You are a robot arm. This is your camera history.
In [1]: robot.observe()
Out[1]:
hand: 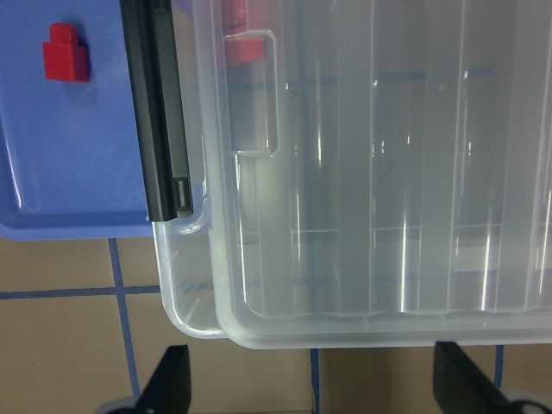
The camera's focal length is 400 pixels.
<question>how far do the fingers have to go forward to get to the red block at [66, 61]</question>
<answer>Approximately 26.7 cm</answer>
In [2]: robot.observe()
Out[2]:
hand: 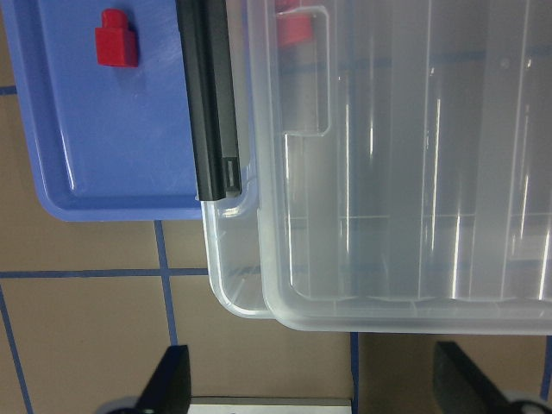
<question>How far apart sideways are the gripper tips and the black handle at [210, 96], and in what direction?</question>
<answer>Left 5.7 cm</answer>
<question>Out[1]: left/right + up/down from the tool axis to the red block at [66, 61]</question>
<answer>Left 22.9 cm, up 18.2 cm</answer>
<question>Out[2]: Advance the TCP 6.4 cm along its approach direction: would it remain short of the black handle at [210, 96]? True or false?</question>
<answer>True</answer>
